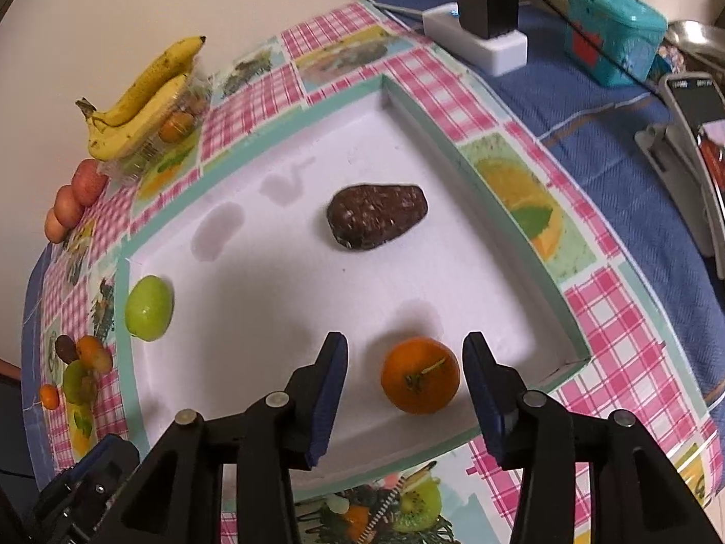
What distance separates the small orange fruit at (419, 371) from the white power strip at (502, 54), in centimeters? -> 25.4 cm
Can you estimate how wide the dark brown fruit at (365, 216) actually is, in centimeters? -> 3.3 cm
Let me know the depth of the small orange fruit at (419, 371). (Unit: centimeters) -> 12.5 cm
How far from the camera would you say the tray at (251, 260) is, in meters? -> 0.201 m
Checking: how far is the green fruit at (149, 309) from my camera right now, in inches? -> 6.8 in
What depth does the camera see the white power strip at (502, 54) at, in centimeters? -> 21.9 cm
